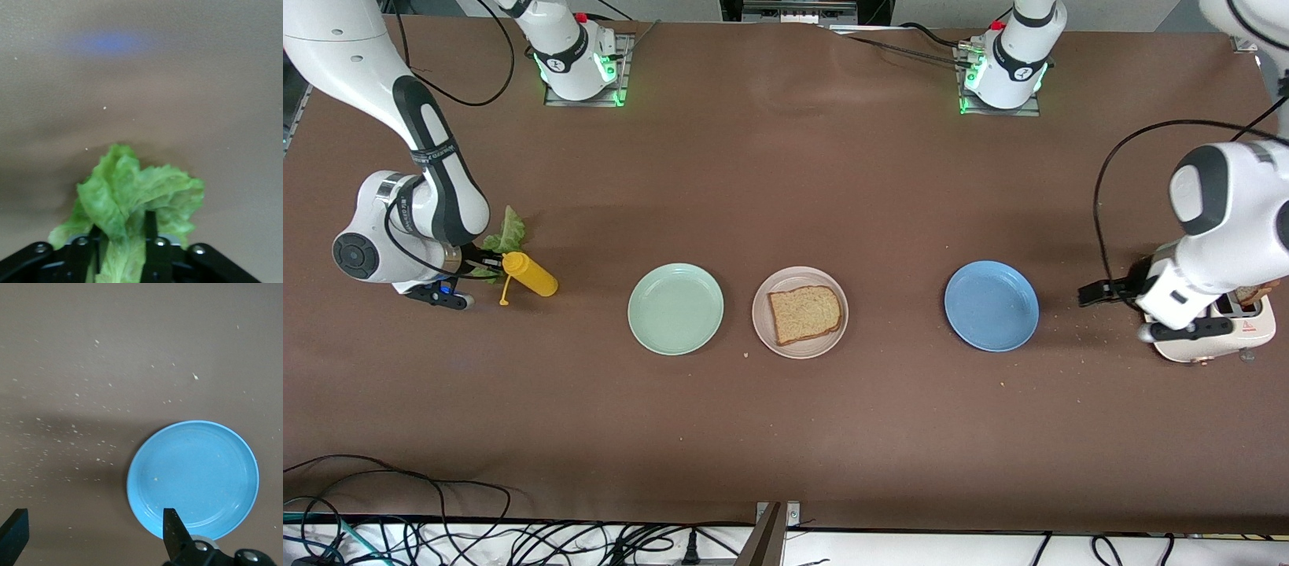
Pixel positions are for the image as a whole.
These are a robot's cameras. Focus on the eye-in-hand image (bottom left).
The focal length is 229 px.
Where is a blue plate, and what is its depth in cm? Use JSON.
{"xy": [193, 478], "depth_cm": 36.0}
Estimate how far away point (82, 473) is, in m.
0.364
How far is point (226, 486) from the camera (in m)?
0.358
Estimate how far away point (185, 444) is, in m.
0.349
